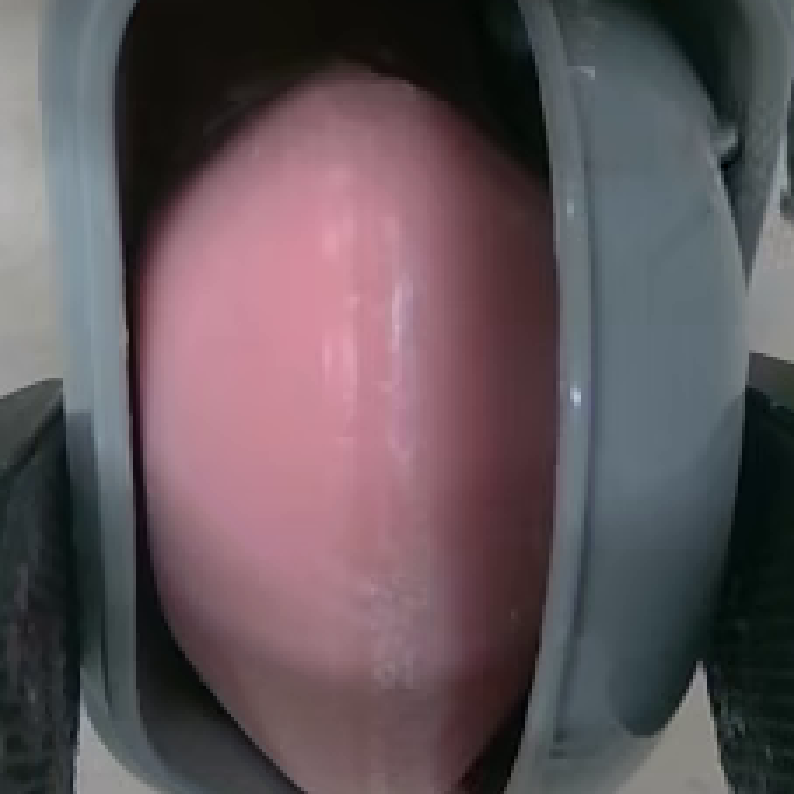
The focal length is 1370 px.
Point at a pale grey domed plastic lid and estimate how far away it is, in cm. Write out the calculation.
Pixel: (659, 78)
Edge pixels: (62, 262), (741, 353)
Size in the image = √((741 − 62)² + (353 − 262)²) = 685 px
True size ≈ 3.7 cm
Depth = focal length × true size / size in the image = 1370 × 3.7 / 685 = 7.4 cm
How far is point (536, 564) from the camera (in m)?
0.07
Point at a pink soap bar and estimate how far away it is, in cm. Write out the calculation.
Pixel: (348, 278)
Edge pixels: (141, 447), (554, 447)
Size in the image = 554 − 141 = 413 px
True size ≈ 2.2 cm
Depth = focal length × true size / size in the image = 1370 × 2.2 / 413 = 7.3 cm
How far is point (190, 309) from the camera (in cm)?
7.4
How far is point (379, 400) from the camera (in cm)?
6.7
